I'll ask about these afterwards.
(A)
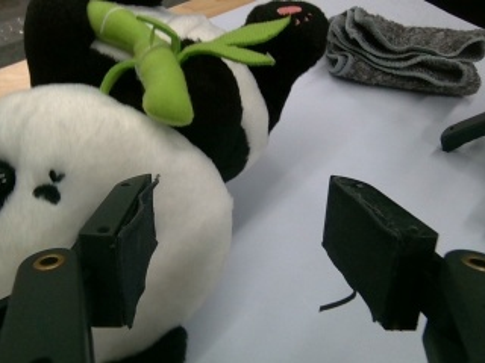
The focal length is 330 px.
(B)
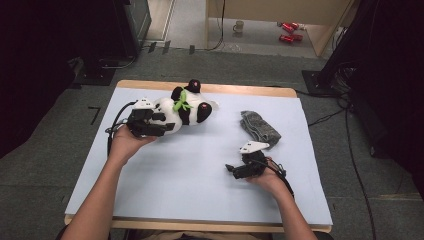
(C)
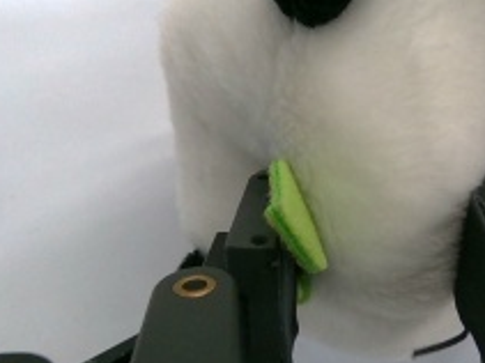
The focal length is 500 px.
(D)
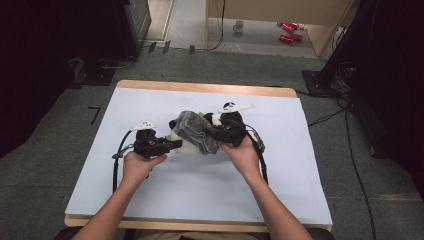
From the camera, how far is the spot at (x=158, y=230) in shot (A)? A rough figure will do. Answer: about 13 centimeters
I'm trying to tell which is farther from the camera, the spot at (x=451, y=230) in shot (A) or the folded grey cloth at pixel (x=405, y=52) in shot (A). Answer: the folded grey cloth at pixel (x=405, y=52) in shot (A)
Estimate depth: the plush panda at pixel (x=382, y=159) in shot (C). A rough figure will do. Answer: about 8 centimeters
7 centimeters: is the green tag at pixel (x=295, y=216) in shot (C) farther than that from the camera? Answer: yep
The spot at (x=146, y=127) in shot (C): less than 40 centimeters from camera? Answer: yep
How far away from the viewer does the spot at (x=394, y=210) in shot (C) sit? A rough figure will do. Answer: about 8 centimeters
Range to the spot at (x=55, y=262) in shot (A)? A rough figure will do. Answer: about 6 centimeters
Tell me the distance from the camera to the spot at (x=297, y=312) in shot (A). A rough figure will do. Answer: about 20 centimeters
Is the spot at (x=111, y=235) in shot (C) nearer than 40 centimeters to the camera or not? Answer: yep
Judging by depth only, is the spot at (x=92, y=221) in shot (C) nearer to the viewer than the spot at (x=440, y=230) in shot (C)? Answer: nope
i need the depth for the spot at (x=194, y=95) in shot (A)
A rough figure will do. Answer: about 15 centimeters
